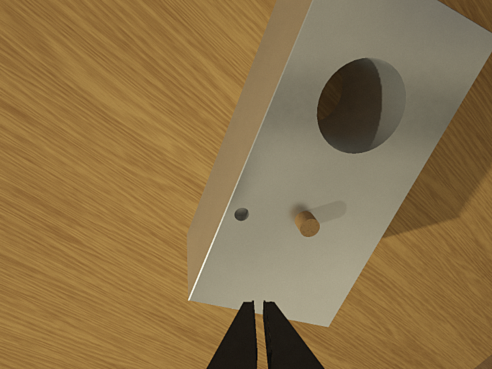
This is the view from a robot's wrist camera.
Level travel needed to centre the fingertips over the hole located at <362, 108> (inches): 3.8 inches
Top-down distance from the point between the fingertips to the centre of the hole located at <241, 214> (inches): 0.6 inches
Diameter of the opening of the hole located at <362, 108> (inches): 1.9 inches
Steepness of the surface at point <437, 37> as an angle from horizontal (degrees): 0°
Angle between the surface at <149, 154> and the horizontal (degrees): 0°
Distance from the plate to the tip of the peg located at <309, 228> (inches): 0.4 inches
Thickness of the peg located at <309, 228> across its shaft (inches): 0.5 inches
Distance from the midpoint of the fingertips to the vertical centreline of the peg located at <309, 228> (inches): 1.6 inches
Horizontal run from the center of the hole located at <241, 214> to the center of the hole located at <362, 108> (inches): 3.4 inches
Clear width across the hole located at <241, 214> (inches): 0.3 inches
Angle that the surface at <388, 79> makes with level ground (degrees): 90°
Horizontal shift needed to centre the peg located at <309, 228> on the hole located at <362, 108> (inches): 2.7 inches
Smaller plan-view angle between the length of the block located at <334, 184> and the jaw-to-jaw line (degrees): 69°
